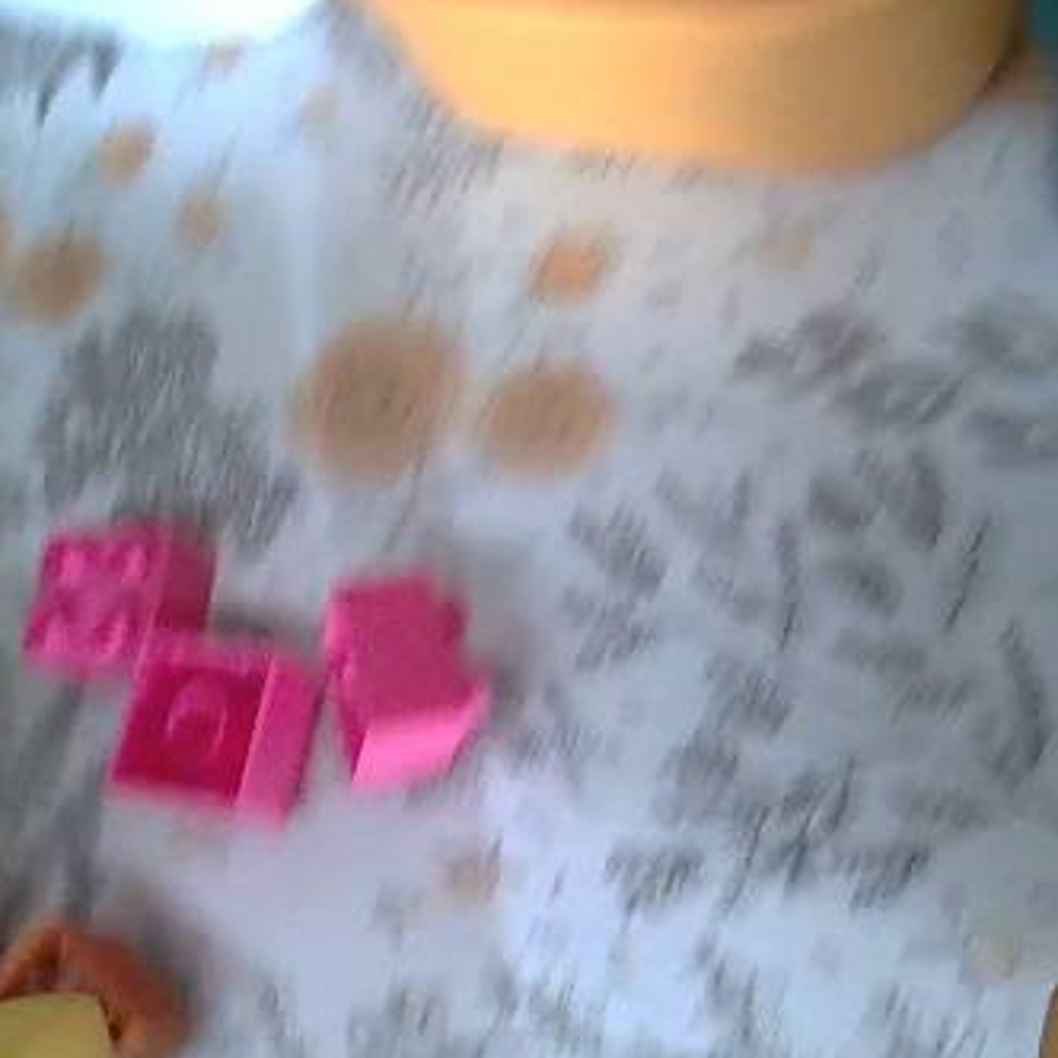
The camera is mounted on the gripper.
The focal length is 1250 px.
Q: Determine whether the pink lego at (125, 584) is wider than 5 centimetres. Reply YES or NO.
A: NO
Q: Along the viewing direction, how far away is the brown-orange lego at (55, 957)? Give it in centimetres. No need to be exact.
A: The depth is 24 centimetres.
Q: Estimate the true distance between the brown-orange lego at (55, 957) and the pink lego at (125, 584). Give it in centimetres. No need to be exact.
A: About 8 centimetres.
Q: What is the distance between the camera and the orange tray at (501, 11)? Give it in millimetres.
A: The camera is 232 millimetres from the orange tray at (501, 11).
